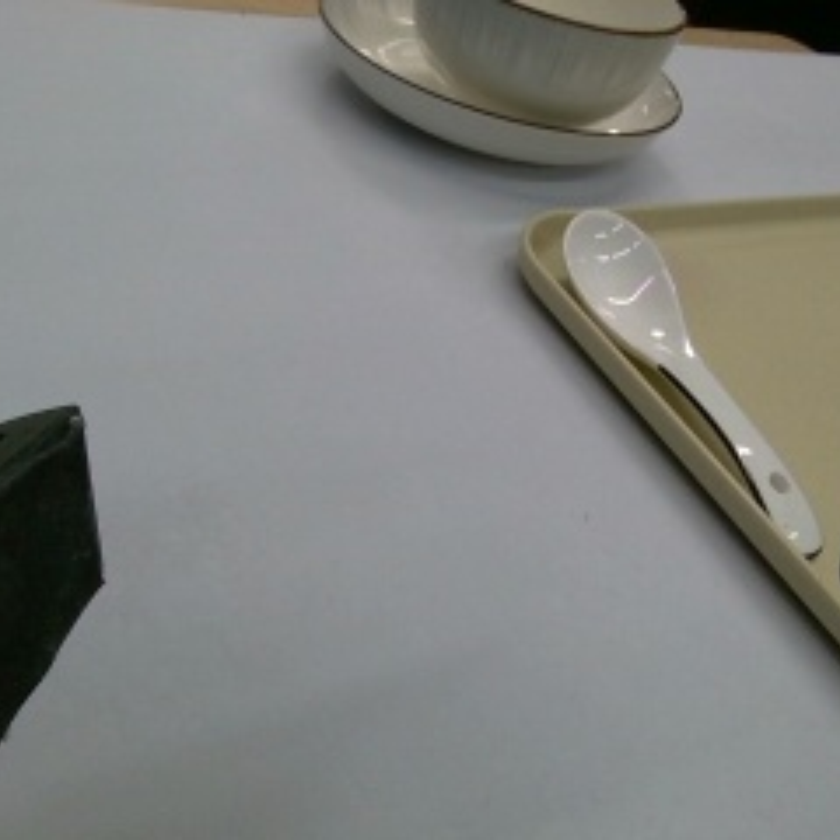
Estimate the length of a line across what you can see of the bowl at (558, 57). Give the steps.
Real span ≈ 9.3 cm
Edge pixels: (432, 61), (663, 61)
Span in the image = 663 - 432 = 231 px
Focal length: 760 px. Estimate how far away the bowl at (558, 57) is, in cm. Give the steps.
Depth = focal length * real span / span in the image = 760 * 9.3 / 231 = 30.6 cm
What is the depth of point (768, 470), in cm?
21.5
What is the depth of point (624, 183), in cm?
36.1
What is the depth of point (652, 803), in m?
0.15
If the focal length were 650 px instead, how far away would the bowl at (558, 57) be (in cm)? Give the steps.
Depth = focal length * real span / span in the image = 650 * 9.3 / 231 = 26.2 cm
